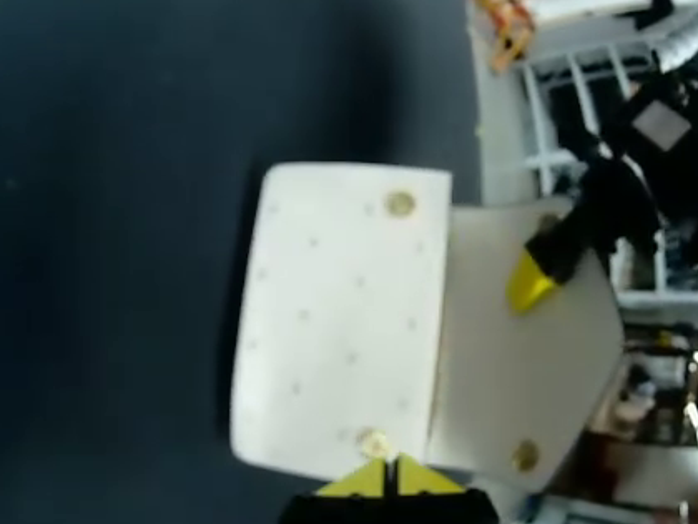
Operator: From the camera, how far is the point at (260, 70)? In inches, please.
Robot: 11.2 inches
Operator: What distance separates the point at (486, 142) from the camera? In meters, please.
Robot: 2.240 meters
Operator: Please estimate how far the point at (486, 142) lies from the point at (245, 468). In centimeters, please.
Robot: 246.1 centimeters
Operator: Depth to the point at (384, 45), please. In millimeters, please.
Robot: 402 millimeters
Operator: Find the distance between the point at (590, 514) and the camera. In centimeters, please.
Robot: 177.1 centimeters
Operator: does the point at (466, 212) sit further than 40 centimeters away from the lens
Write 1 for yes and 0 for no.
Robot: 0
